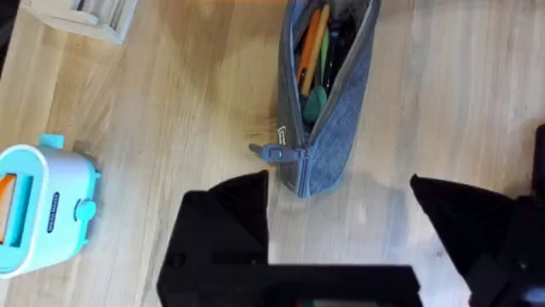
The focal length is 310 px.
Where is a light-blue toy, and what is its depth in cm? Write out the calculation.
Location: (54, 205)
Edge pixels: (49, 135), (49, 265)
Apparent size = 265 − 135 = 130 px
Real size ≈ 14.5 cm
Depth = focal length × real size / apparent size = 310 × 14.5 / 130 = 34.6 cm
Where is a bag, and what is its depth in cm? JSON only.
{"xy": [311, 150], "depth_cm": 28.9}
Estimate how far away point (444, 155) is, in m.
0.364
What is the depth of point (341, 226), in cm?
36.7
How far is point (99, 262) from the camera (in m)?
0.396
